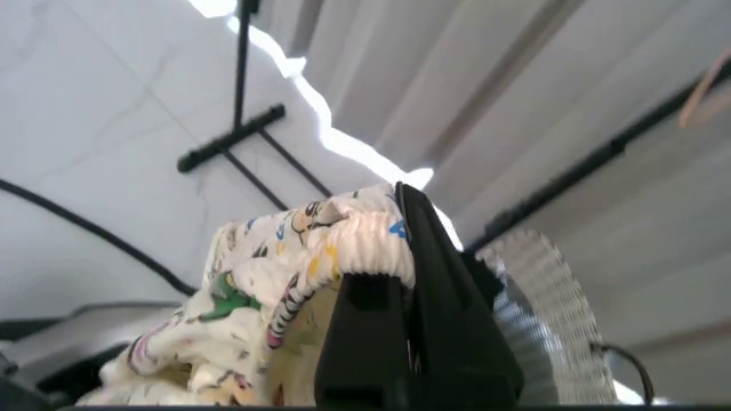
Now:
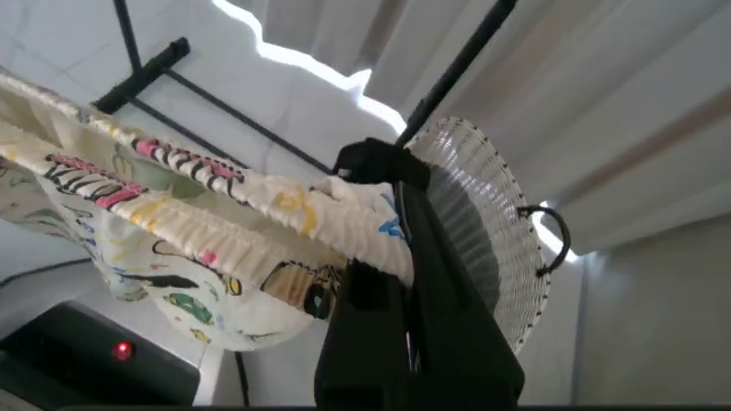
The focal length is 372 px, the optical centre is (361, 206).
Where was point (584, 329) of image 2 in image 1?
out of view
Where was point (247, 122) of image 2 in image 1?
[321, 190]
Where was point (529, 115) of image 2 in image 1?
[609, 239]
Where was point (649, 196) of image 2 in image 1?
out of view
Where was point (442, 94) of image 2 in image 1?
[529, 212]
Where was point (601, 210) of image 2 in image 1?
[681, 356]
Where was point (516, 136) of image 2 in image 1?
[592, 256]
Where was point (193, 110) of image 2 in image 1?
[276, 170]
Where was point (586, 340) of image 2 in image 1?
out of view
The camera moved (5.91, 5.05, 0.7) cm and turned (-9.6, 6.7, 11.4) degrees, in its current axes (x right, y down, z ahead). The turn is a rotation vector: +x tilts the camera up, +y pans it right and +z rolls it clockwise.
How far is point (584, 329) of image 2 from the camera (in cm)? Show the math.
Match in image 1: out of view, so can't triangulate
Depth ≈ 123.9 cm
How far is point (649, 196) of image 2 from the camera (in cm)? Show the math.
Match in image 1: out of view, so can't triangulate
Depth ≈ 102.3 cm
